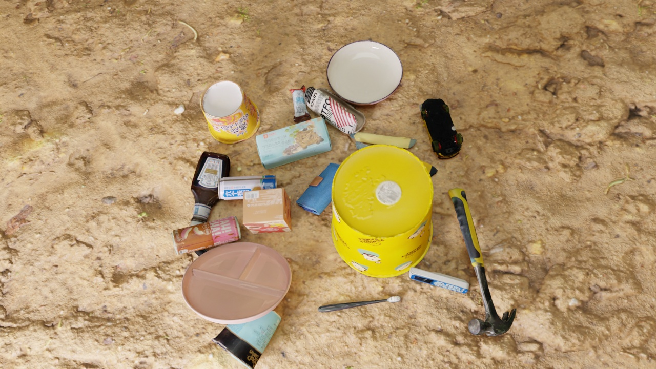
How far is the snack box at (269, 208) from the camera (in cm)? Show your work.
Edge pixels: (242, 211), (290, 211)
Physical size: about 10.9 cm
Size in pixels = 290 - 242 = 48 px
Focal length: about 470 px
Depth = focal length * physical size / size in pixels = 470 * 10.9 / 48 = 106.7 cm
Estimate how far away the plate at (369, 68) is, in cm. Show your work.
Edge pixels: (326, 72), (402, 72)
Physical size: about 19.4 cm
Size in pixels = 402 - 326 = 76 px
Depth = focal length * physical size / size in pixels = 470 * 19.4 / 76 = 120.0 cm
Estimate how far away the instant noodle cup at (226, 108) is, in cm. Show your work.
Edge pixels: (230, 80), (230, 143)
Physical size: about 15.6 cm
Size in pixels = 143 - 80 = 63 px
Depth = focal length * physical size / size in pixels = 470 * 15.6 / 63 = 116.4 cm
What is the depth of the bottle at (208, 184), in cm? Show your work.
Edge pixels: (216, 152), (195, 224)
Physical size: about 18.1 cm
Size in pixels = sqrt((216 - 195)^2 + (224 - 152)^2) = 75 px
Depth = focal length * physical size / size in pixels = 470 * 18.1 / 75 = 113.4 cm
